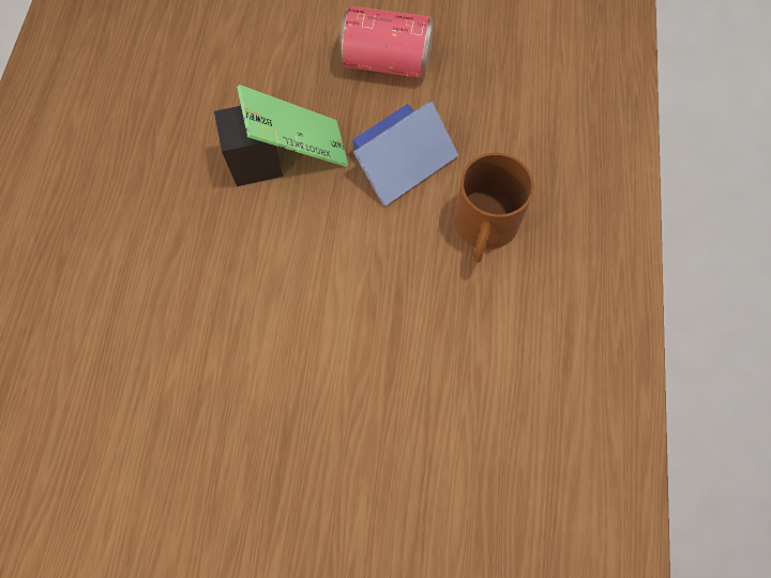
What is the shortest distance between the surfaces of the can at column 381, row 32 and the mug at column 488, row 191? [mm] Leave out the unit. 163
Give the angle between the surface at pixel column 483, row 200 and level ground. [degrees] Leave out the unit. 0
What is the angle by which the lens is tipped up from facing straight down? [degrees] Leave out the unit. 21
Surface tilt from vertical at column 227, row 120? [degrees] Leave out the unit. 90
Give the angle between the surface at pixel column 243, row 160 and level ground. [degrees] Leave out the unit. 90
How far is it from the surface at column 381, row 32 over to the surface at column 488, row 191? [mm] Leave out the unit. 234
